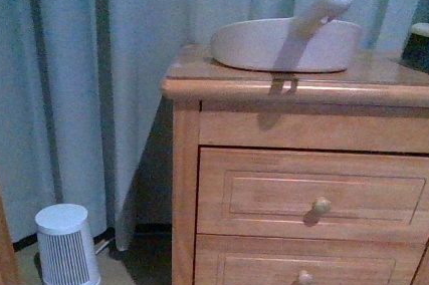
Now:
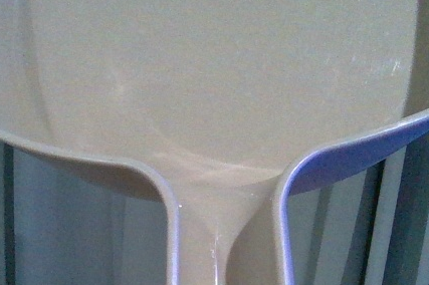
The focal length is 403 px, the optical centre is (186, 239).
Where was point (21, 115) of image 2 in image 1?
out of view
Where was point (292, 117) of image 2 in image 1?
out of view
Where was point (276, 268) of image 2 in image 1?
moved
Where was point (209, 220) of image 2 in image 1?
out of view
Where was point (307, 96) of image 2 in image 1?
out of view
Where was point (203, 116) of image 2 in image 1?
out of view
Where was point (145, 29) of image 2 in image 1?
out of view
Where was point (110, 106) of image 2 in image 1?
out of view
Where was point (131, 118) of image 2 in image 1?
out of view
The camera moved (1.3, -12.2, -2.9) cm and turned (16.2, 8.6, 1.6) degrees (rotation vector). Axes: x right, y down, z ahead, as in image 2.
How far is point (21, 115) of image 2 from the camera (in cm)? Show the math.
Match in image 1: out of view, so can't triangulate
Depth ≈ 17.6 cm
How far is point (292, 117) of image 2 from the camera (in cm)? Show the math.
Match in image 1: out of view, so can't triangulate
Depth ≈ 17.1 cm
